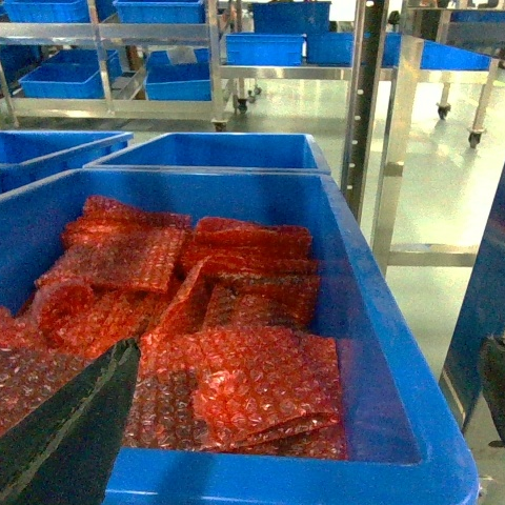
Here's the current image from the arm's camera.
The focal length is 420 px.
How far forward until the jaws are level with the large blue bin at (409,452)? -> 0.5 inches ahead.
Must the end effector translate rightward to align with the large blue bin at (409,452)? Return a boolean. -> true
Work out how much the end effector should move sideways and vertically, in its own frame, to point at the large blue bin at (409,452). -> Go 1.5 inches right and 2.1 inches down.
